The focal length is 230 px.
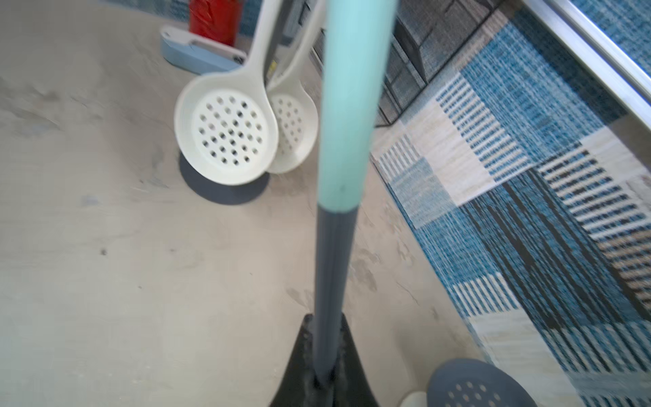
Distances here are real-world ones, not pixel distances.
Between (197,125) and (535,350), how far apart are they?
66.9cm

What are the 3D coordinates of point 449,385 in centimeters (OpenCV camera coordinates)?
(14.8, 19.9, 26.4)

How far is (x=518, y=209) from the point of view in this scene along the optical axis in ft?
1.383

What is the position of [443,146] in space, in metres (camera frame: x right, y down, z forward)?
(0.266, -0.114, 0.501)

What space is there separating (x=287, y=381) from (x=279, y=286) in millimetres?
288

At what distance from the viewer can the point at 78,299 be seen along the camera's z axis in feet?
0.763

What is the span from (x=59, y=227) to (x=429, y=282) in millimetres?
594

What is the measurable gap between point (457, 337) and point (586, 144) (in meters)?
0.379

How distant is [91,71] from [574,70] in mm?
727

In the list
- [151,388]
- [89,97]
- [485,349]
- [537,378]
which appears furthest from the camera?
[485,349]

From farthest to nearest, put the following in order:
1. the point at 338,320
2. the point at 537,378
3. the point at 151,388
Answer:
the point at 537,378 → the point at 151,388 → the point at 338,320

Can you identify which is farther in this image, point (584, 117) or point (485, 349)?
point (485, 349)

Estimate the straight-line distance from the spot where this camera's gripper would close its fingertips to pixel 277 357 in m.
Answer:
0.250

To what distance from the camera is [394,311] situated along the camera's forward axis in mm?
418

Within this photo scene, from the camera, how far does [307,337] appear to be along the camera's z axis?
0.264 ft

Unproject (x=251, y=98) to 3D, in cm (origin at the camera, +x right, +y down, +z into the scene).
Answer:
(-7.7, -10.6, 25.2)

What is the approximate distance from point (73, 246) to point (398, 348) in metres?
0.465

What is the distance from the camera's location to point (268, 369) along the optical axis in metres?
0.286

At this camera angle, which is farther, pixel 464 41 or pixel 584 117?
pixel 464 41

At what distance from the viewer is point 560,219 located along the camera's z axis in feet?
1.252

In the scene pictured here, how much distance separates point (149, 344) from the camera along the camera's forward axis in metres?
0.243

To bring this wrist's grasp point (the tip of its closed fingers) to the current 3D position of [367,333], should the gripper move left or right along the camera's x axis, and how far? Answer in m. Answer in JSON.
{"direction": "right", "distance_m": 0.073}

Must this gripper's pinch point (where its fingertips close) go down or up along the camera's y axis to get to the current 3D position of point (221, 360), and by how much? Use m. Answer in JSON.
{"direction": "down", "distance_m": 0.122}

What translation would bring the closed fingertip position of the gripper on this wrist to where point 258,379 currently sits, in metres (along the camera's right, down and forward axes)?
(-0.077, 0.149, 0.181)

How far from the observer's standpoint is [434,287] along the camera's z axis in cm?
49.9

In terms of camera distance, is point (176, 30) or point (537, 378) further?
point (537, 378)

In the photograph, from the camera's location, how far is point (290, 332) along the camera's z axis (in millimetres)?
318
